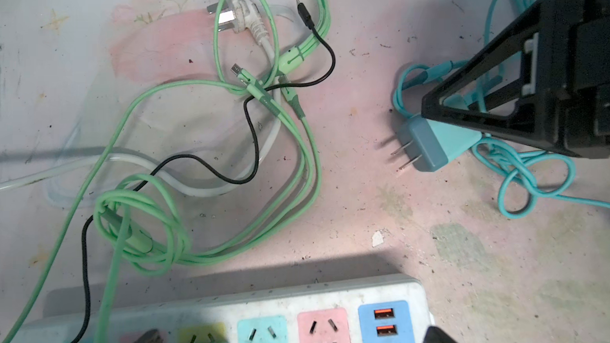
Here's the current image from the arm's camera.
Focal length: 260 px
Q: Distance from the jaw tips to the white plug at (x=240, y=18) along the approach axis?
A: 21.0 cm
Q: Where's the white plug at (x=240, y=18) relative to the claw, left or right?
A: left
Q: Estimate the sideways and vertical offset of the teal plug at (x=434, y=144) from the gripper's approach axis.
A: 11.0 cm to the right and 2.6 cm up
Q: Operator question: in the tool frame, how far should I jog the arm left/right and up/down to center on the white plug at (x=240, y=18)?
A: 4.2 cm to the left and 10.8 cm up
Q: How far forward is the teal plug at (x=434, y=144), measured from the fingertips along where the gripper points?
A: 12.7 cm
